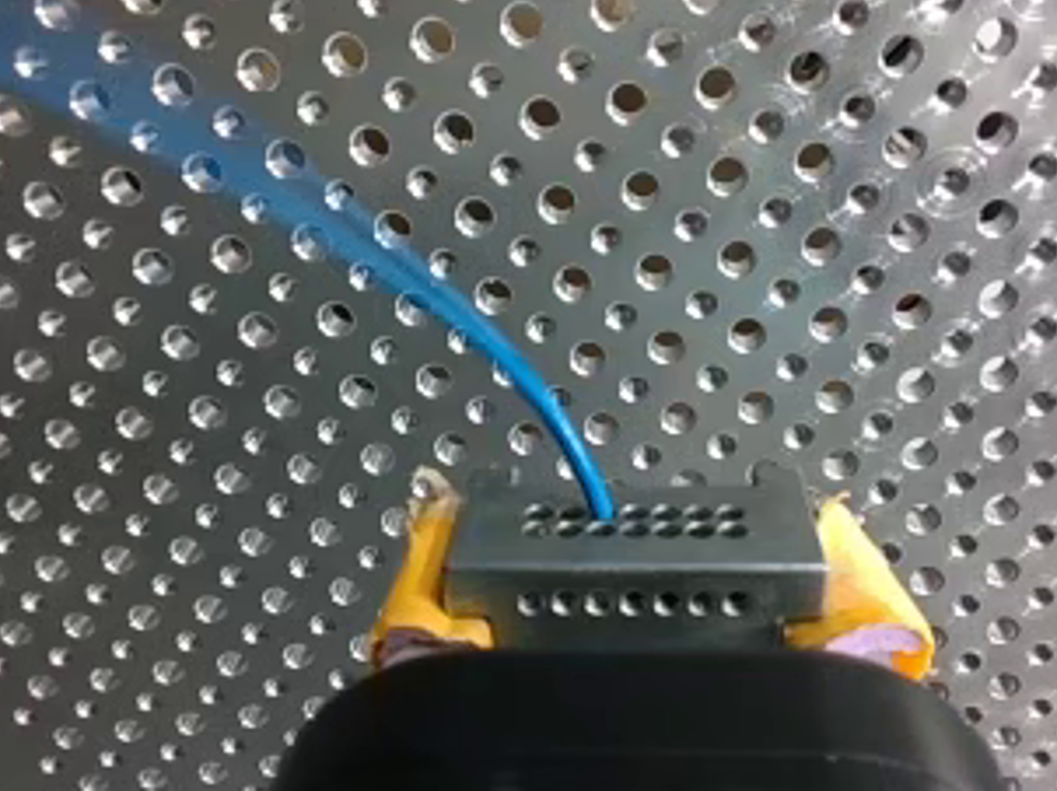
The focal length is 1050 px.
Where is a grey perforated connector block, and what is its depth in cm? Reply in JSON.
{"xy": [691, 572], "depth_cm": 12.1}
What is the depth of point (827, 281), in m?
0.25
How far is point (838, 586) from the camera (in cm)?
12.5
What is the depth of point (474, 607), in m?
0.12
